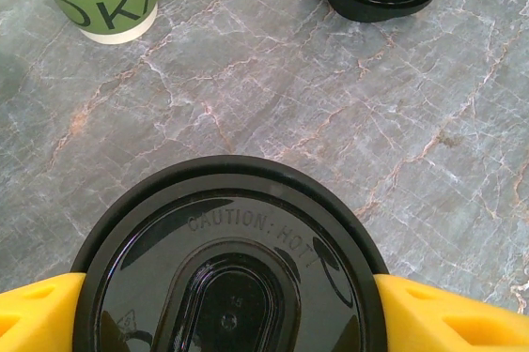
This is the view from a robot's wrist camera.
Gripper needs to face the takeout coffee at (230,288). What's the shift across and up/down? Answer in mm. No need to be exact. -> 0 to the right, 7 up
